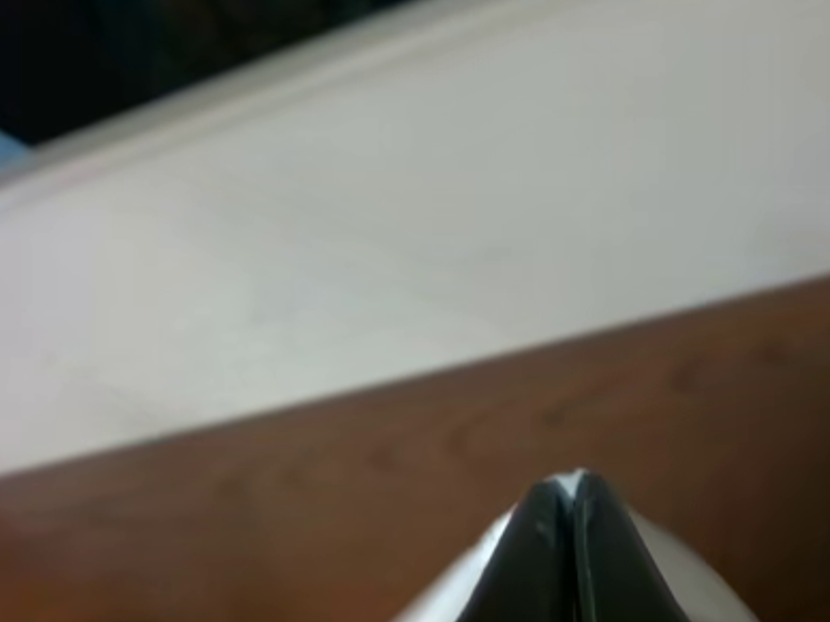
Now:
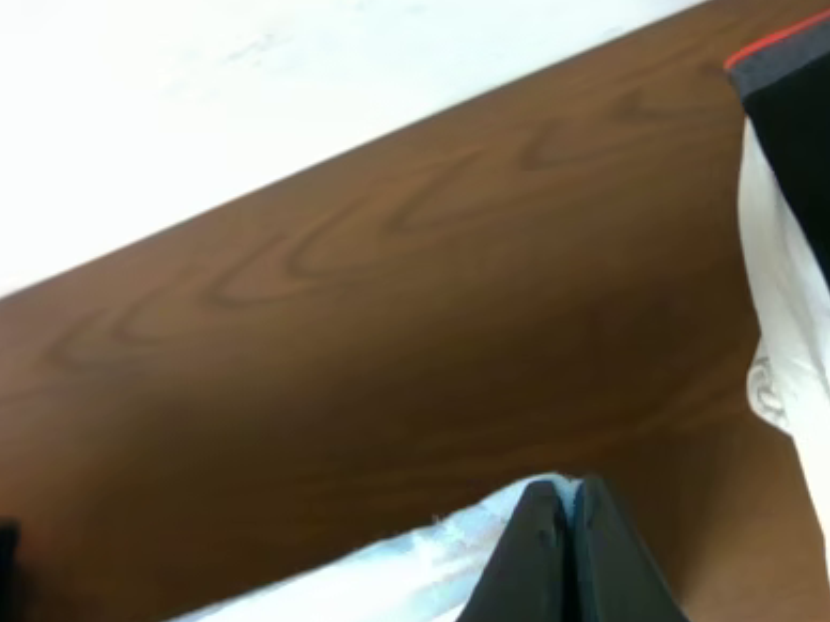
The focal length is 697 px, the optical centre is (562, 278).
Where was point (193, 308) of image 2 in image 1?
[356, 466]
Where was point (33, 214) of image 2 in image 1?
[249, 363]
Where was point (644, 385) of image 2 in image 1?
[773, 606]
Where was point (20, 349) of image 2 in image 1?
[195, 477]
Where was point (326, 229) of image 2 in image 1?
[485, 415]
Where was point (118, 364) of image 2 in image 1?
[279, 505]
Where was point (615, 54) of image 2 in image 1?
[759, 304]
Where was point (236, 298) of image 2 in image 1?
[396, 463]
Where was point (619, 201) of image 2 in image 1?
[756, 430]
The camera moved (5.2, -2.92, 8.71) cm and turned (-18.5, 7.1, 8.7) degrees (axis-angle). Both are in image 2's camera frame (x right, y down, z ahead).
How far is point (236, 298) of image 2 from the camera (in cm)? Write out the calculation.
Match in image 1: (396, 463)
Lens distortion: small
Corrected for the turn = (396, 463) rotated by (18.5, -7.1, -8.7) degrees = (323, 266)
Disparity in x = 323 - 236 = 87 px
Pixels from centre = 323 - 562 = -239 px
Depth = (focal length * move right - pixels from centre * move ahead) / disparity = (697 * 5.2 - (-239) * 8.71) / 87 = (3624.4 - (-2081.69)) / 87 = 5706.09 / 87 = 65.6 cm
